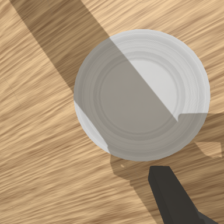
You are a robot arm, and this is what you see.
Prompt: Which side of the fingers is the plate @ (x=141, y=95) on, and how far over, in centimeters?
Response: right: 10.2 centimeters

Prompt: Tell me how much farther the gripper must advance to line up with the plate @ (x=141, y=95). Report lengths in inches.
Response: 9.3 inches

